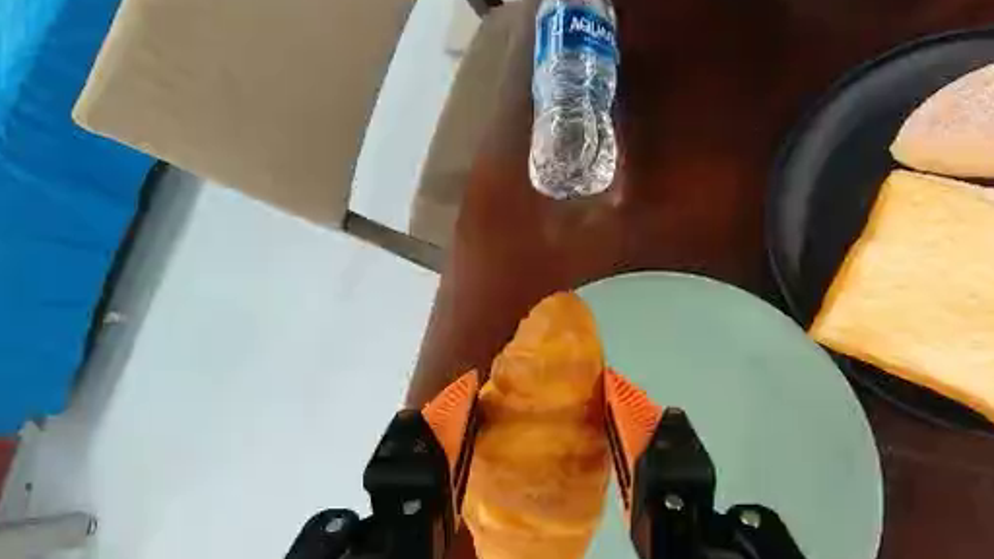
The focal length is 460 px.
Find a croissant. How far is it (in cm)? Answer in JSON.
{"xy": [542, 464], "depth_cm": 15.3}
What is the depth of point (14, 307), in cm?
133.6
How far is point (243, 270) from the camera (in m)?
1.486
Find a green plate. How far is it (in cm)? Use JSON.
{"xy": [775, 412], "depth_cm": 29.0}
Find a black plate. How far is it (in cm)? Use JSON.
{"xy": [835, 160], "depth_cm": 31.3}
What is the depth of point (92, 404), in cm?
161.4
